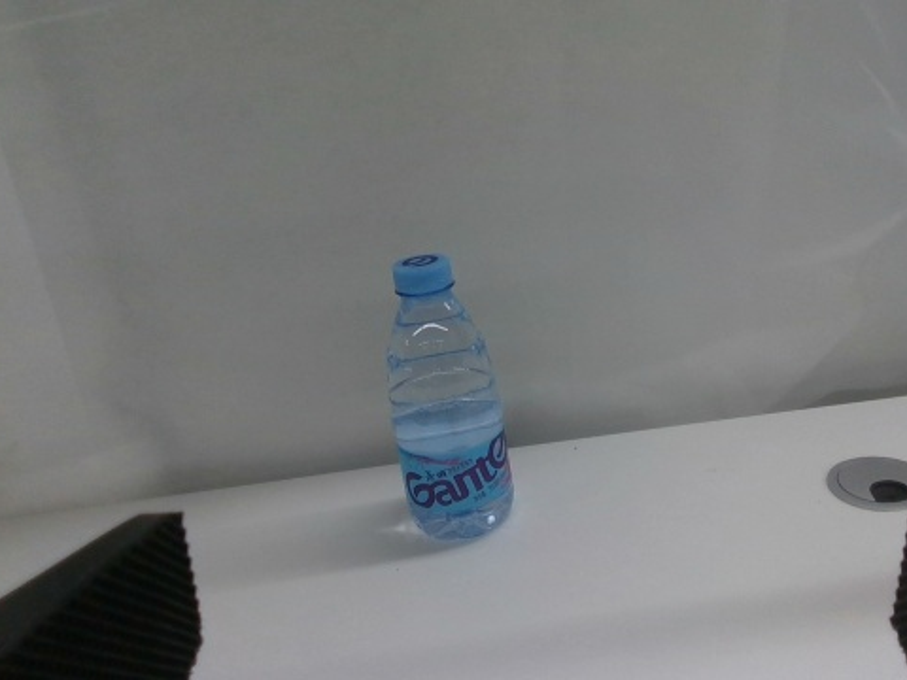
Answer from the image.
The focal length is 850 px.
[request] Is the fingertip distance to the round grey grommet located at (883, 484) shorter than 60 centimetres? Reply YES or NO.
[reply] YES
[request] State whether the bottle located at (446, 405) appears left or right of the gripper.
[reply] left
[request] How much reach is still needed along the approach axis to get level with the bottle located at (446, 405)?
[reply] ~0.340 metres
